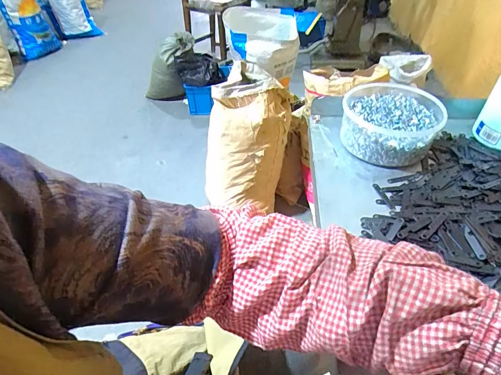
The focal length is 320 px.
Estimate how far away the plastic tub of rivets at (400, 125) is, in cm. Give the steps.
Edge pixels: (341, 122), (446, 122)
True size ≈ 17.3 cm
Size in the image = 446 − 341 = 105 px
Distance from the camera = focal length × true size / size in the image = 320 × 17.3 / 105 = 52.7 cm
